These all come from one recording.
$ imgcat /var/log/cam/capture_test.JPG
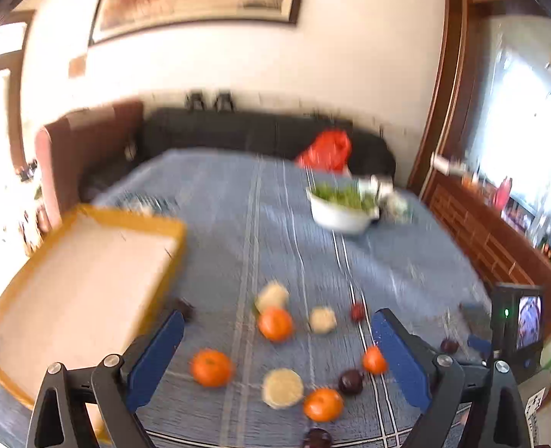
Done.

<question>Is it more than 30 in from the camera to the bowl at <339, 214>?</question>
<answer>No</answer>
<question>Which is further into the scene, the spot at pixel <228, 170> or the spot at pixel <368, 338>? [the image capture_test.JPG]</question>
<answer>The spot at pixel <228, 170></answer>
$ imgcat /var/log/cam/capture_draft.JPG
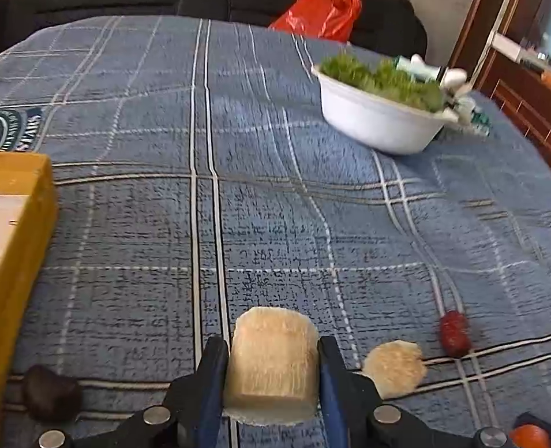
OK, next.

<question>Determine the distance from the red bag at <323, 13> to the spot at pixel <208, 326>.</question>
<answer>39.7 in</answer>
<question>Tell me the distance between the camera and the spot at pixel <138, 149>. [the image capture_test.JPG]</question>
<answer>57.6 in</answer>
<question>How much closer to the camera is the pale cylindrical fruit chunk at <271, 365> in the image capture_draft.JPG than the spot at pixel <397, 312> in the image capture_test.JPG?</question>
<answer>7.8 in</answer>
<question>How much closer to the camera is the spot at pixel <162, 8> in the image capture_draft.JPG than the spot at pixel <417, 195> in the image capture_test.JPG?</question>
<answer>17.6 in</answer>
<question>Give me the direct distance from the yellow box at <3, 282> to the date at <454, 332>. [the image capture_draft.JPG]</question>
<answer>9.7 in</answer>
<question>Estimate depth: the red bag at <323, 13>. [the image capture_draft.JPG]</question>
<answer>35.7 in</answer>
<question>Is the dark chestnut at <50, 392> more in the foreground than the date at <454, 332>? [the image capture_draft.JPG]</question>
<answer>Yes</answer>
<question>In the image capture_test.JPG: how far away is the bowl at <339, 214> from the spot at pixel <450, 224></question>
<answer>42.2 in</answer>
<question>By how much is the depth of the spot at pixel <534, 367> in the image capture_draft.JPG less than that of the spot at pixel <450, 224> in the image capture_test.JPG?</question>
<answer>33.9 in</answer>
